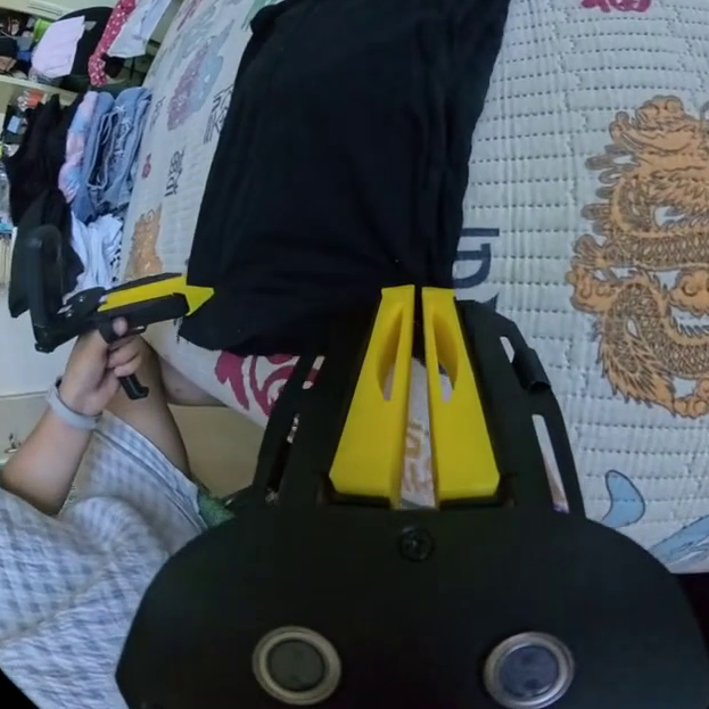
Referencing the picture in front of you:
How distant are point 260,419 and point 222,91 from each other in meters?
0.369

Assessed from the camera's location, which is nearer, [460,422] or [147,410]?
[460,422]

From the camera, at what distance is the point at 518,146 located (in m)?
0.123

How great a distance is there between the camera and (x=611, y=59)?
0.254 feet

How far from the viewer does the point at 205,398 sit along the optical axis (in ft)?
1.994

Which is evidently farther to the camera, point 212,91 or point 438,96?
point 212,91

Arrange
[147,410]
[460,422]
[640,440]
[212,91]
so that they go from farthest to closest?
[147,410]
[212,91]
[640,440]
[460,422]

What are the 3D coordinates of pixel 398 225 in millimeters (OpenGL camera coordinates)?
(23, 69, -162)

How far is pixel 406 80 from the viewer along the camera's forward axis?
5.21 inches

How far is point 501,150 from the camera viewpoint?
128 mm

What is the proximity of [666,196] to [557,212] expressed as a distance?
5.5 cm

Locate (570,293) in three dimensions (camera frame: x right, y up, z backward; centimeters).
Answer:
(9.8, 2.6, -12.1)

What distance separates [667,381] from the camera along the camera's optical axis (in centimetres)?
9.7

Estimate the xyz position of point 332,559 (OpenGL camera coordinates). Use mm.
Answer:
(-5, -35, -51)

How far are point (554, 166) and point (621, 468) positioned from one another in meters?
0.153

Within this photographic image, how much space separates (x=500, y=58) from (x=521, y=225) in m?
0.106

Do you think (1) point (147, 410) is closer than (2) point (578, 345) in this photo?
No

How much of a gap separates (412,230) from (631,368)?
131mm

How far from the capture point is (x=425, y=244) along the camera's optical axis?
0.521 ft

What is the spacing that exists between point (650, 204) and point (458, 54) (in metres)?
0.132

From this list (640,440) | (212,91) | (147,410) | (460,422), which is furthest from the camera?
(147,410)

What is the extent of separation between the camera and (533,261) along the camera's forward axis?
0.427 feet

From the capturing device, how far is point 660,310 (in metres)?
0.096
